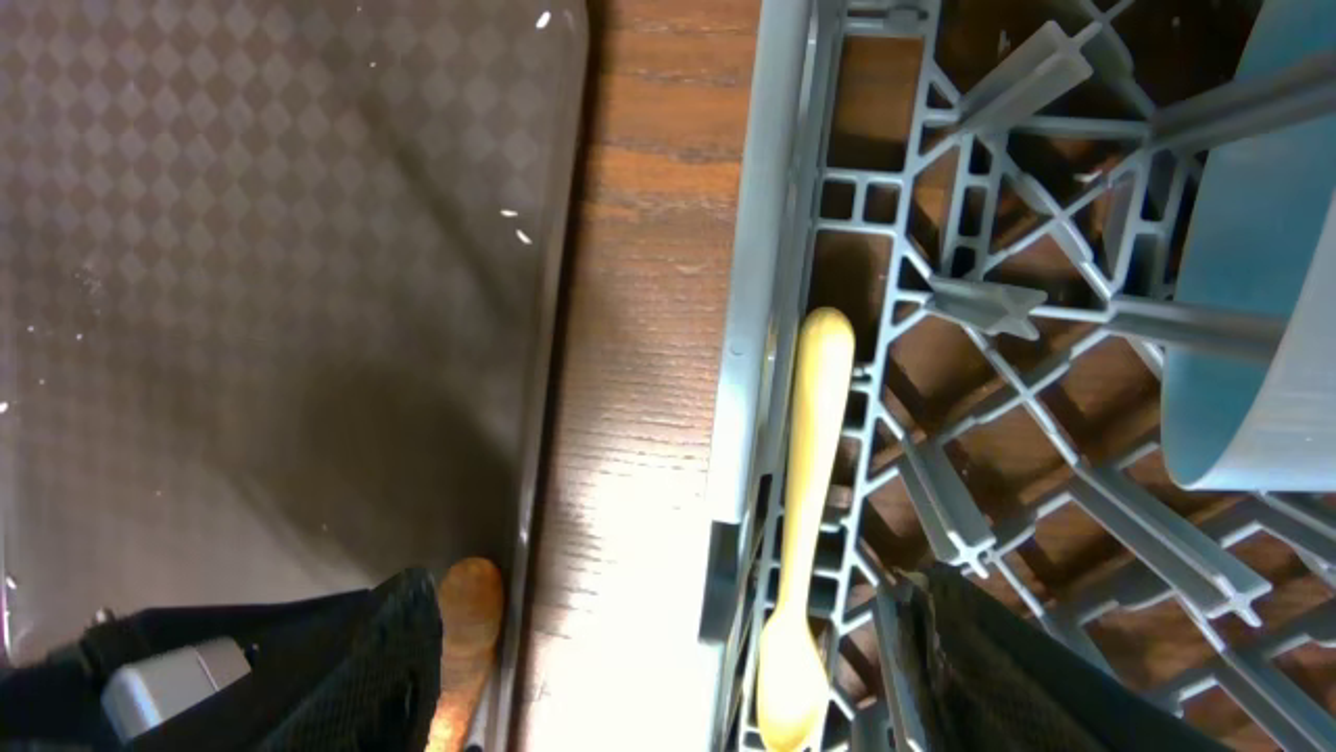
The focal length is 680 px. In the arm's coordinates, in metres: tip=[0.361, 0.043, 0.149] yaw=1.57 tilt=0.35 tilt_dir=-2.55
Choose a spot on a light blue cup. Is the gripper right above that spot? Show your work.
Light blue cup: pixel (1278, 404)
Spot straight below the gripper: (716, 492)
Gap right in the picture ≈ 0.091 m
Gap up in the picture ≈ 0.029 m
Picture right, in the arm's axes = (cos(yaw), sin(yaw)) = (cos(1.57), sin(1.57)) = (0.001, 1.000)
Picture up, in the arm's axes = (-sin(yaw), cos(yaw)) = (-1.000, 0.001)
Move = gap right × picture right + gap up × picture up = 0.091 × (0.001, 1.000) + 0.029 × (-1.000, 0.001) = (-0.029, 0.091) m
Target = tip + move = (0.361, 0.043) + (-0.029, 0.091) = (0.332, 0.134) m
Length of the move = √((-0.029)² + 0.091²) = 0.096 m
Lined up (within 0.02 m)? 0.096 ≥ 0.02, so no
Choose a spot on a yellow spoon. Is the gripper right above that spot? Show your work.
Yellow spoon: pixel (790, 671)
Spot straight below the gripper: (716, 492)
Gap right in the picture ≈ 0.017 m
Gap up in the picture ≈ -0.091 m
Picture right, in the arm's axes = (cos(yaw), sin(yaw)) = (cos(1.57), sin(1.57)) = (0.001, 1.000)
Picture up, in the arm's axes = (-sin(yaw), cos(yaw)) = (-1.000, 0.001)
Move = gap right × picture right + gap up × picture up = 0.017 × (0.001, 1.000) + (-0.091) × (-1.000, 0.001) = (0.091, 0.017) m
Target = tip + move = (0.361, 0.043) + (0.091, 0.017) = (0.452, 0.060) m
Length of the move = √(0.091² + 0.017²) = 0.093 m
Lined up (within 0.02 m)? 0.093 ≥ 0.02, so no
